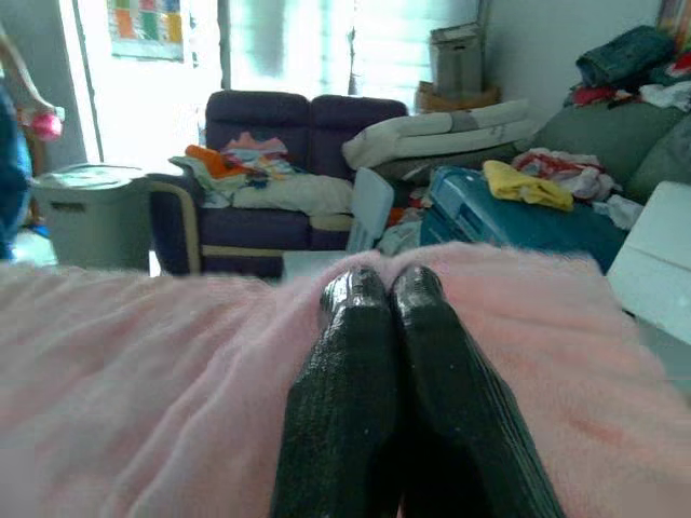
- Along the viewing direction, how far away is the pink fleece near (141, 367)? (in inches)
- About 6.4 in
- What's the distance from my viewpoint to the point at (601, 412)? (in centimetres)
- About 10.2 cm
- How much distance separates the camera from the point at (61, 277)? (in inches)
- About 10.0 in
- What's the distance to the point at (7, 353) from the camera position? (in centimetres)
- About 19.0 cm
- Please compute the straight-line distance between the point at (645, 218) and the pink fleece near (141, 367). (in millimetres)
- About 725 mm
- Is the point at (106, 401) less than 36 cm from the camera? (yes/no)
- Yes
